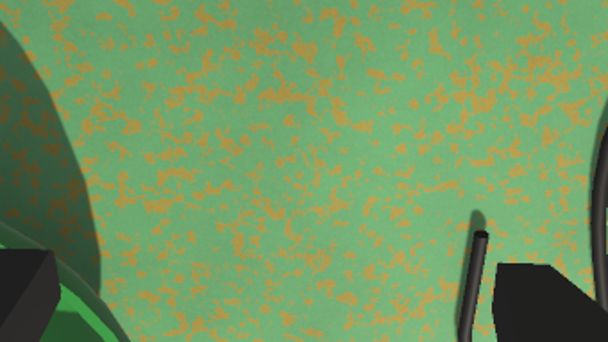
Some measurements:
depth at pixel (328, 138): 19.9 centimetres
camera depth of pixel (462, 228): 21.0 centimetres
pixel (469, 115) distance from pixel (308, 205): 4.6 centimetres
